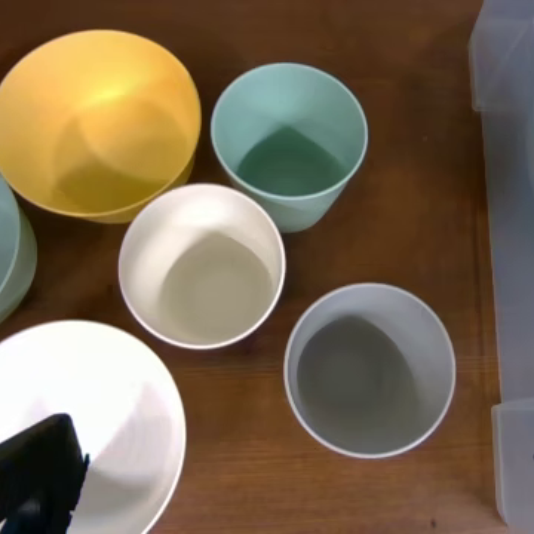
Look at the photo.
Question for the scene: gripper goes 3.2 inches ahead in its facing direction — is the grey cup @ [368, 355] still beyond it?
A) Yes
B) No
A
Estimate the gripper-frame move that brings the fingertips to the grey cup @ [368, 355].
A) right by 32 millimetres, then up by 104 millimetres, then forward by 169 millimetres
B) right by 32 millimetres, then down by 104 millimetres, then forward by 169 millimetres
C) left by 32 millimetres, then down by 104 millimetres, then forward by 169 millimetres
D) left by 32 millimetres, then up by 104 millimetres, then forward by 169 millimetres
B
